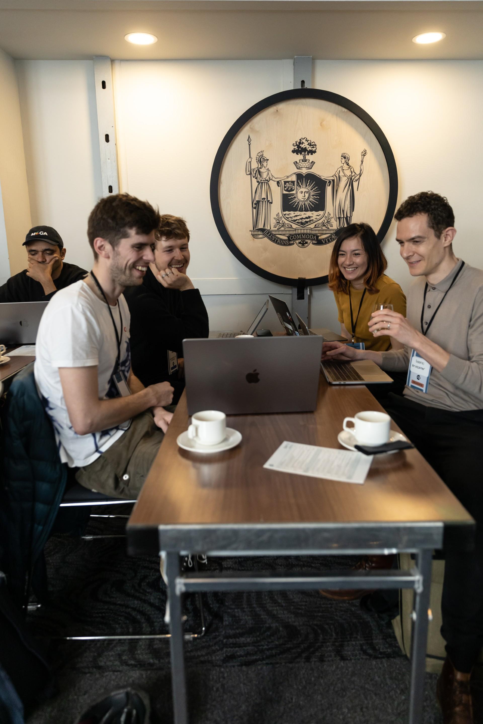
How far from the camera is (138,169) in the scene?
2.92 m

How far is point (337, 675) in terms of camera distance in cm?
145

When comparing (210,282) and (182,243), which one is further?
(210,282)

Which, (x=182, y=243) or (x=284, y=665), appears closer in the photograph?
(x=284, y=665)

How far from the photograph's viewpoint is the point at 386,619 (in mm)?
1657

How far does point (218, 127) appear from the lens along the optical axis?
291 centimetres

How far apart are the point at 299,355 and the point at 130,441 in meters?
0.60

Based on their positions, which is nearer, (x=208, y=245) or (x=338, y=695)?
(x=338, y=695)

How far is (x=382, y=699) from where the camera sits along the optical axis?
1363 mm

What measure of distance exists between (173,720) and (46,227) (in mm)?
2414

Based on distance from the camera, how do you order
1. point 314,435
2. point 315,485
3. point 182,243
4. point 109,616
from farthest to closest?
point 182,243, point 109,616, point 314,435, point 315,485

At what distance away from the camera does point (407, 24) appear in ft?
7.75

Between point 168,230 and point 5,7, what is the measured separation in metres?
1.12

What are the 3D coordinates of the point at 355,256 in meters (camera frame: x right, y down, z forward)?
(0.59, -0.55, 2.56)

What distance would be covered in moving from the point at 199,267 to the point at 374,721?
241 centimetres

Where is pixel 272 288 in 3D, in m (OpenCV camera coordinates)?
(0.19, -0.46, 3.12)

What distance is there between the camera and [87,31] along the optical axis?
7.87 feet

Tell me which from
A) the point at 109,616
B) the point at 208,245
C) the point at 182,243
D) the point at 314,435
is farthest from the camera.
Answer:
the point at 208,245

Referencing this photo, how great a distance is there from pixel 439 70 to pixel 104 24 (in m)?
1.89

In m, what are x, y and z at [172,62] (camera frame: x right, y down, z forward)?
(-0.39, -1.70, 2.81)

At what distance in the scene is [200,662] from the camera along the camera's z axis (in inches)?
59.4

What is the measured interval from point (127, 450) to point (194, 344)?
1.55 feet

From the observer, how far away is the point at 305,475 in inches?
41.9
